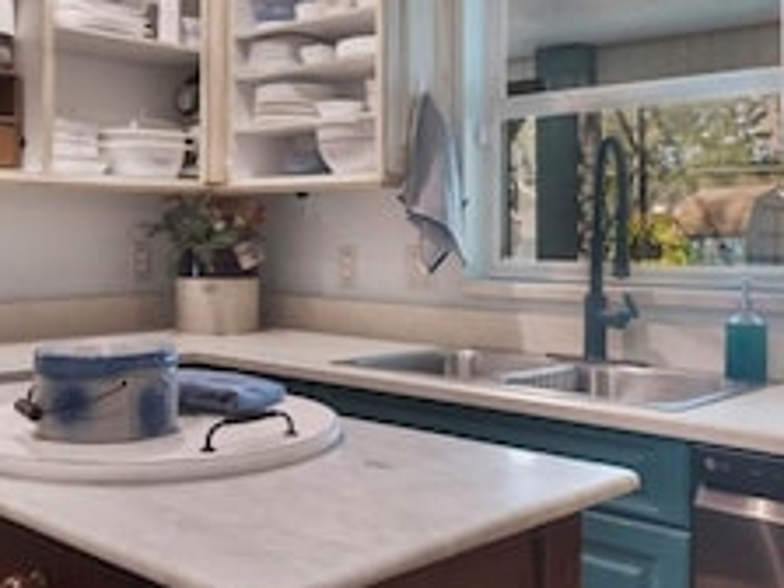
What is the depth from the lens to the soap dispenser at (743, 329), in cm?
225.6
